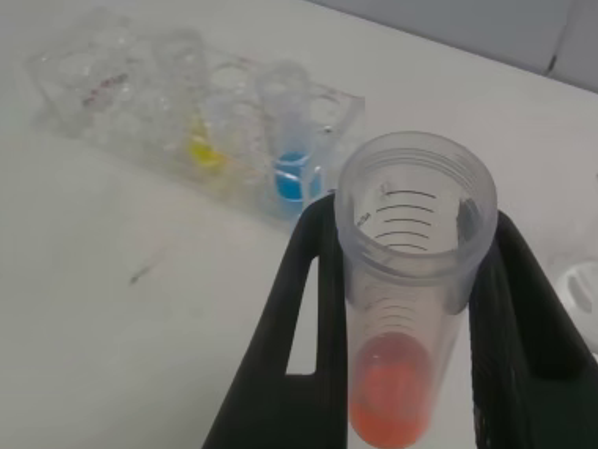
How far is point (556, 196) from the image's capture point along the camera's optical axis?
37.5 cm

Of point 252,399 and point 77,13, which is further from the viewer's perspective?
point 77,13

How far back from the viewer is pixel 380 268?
0.331 feet

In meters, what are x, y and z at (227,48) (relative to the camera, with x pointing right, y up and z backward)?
(-0.067, 0.170, -0.510)

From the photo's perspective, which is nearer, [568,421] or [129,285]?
[568,421]

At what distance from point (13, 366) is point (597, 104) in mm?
491

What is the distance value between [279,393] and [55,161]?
41.9 centimetres

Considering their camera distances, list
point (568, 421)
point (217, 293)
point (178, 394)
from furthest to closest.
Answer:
point (217, 293) → point (178, 394) → point (568, 421)

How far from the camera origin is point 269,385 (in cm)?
7.9

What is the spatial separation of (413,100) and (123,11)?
0.322m

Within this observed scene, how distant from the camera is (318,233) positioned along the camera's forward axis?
4.56 inches

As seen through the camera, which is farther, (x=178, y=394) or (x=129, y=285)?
(x=129, y=285)

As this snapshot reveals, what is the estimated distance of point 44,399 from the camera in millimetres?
327

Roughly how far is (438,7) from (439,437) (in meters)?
0.373

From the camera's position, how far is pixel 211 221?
0.391 metres

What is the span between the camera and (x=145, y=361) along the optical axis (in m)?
0.333

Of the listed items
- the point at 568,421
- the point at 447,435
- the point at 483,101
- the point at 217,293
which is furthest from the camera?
the point at 483,101

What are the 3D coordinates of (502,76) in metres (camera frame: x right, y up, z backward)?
(0.188, 0.137, -0.456)

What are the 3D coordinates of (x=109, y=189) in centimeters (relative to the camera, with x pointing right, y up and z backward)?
(-14.5, 2.6, -41.8)

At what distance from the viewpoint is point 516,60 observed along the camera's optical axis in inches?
18.09

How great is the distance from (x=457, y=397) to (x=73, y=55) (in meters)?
0.457

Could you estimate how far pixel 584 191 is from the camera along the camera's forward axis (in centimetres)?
37.6

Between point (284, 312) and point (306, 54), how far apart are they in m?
0.439
